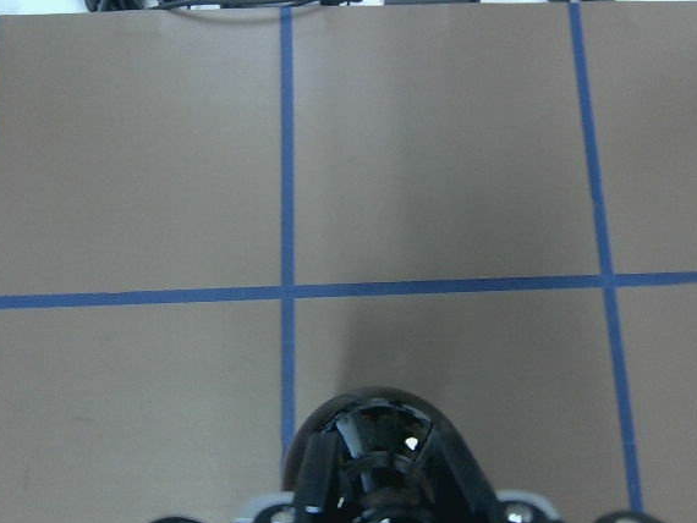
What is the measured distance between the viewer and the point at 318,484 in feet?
0.42

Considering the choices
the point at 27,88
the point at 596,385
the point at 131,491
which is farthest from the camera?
the point at 27,88

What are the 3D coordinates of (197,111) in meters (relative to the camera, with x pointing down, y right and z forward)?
(-0.120, -0.120, 0.450)

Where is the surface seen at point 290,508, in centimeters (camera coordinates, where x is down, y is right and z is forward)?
(5.0, -1.2, 11.5)

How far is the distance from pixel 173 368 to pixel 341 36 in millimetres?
297

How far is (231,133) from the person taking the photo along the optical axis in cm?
44.7

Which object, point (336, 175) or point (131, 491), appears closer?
point (131, 491)

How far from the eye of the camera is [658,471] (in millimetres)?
404

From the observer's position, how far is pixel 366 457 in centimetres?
17.7

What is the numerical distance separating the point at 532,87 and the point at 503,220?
0.12m

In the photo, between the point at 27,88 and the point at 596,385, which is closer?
the point at 596,385

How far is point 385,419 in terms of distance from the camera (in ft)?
0.64

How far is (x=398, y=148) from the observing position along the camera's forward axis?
1.472ft

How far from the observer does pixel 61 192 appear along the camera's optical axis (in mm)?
433

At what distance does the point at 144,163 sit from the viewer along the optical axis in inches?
17.32

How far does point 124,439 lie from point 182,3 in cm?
34.9

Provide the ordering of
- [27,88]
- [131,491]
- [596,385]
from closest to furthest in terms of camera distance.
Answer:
[131,491], [596,385], [27,88]

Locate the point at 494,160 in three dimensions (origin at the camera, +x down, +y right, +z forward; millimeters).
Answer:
(-80, 116, 449)

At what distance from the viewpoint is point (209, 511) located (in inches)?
15.28

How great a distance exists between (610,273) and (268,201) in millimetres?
268

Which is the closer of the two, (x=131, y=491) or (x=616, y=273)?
(x=131, y=491)

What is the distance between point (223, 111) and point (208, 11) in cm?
9.2

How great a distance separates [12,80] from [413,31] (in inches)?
12.92
